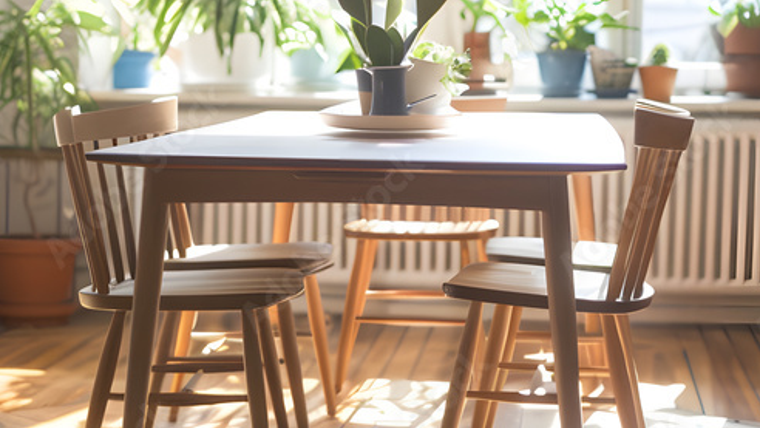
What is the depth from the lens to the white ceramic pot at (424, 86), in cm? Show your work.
Edges: (427, 61), (427, 114)
Physical size parallel to the image plane ≈ 12.1 cm
Size in pixels = 114 - 61 = 53 px
Focal length ≈ 1170 px
Distance from the camera = focal length * physical size / size in pixels = 1170 * 12.1 / 53 = 267.1 cm
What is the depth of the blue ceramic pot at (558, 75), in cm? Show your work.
Edges: (537, 58), (587, 58)
Physical size parallel to the image plane ≈ 18.0 cm
Size in pixels = 587 - 537 = 50 px
Distance from the camera = focal length * physical size / size in pixels = 1170 * 18.0 / 50 = 421.2 cm
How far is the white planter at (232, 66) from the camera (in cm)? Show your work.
Edges: (182, 61), (263, 61)
Physical size parallel to the image plane ≈ 30.4 cm
Size in pixels = 263 - 182 = 81 px
Distance from the camera = focal length * physical size / size in pixels = 1170 * 30.4 / 81 = 439.1 cm
